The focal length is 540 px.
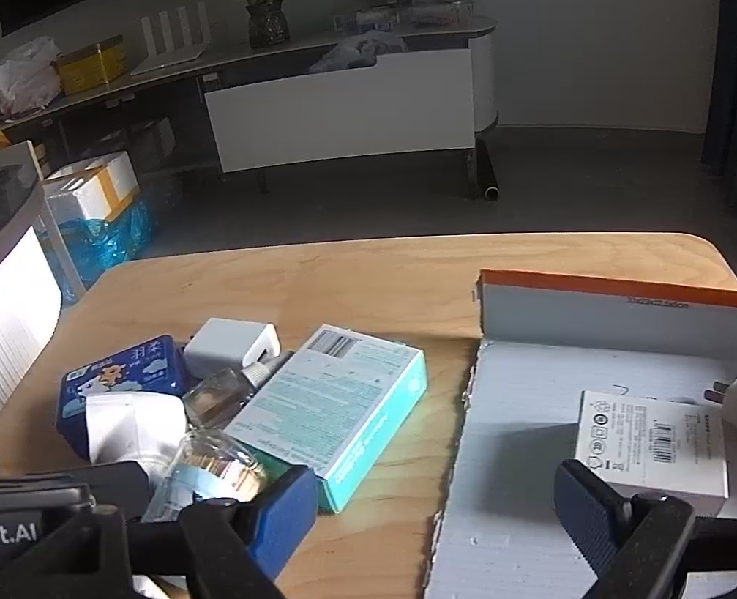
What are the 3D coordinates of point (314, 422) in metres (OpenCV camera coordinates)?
(-0.026, 0.057, 0.250)

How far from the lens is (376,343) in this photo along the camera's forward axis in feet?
0.956

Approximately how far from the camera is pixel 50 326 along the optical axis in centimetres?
66.8

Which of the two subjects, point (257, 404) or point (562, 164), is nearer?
point (257, 404)

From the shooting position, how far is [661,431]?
0.213 m

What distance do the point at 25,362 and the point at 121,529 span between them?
0.651 metres

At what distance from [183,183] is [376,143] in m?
0.699

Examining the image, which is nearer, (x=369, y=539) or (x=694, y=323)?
(x=369, y=539)

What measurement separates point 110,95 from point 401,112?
2.422 feet

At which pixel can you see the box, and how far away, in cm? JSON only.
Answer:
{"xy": [651, 297], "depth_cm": 27.3}

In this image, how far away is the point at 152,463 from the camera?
0.237m

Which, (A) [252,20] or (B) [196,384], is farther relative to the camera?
(A) [252,20]

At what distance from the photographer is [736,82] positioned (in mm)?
1047

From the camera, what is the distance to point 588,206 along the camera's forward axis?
1.178 m

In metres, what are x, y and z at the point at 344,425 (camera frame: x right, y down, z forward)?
(-0.012, 0.057, 0.246)

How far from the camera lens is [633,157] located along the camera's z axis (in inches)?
53.95

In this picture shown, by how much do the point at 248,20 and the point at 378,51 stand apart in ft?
1.272

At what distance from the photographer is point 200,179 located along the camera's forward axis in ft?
5.134
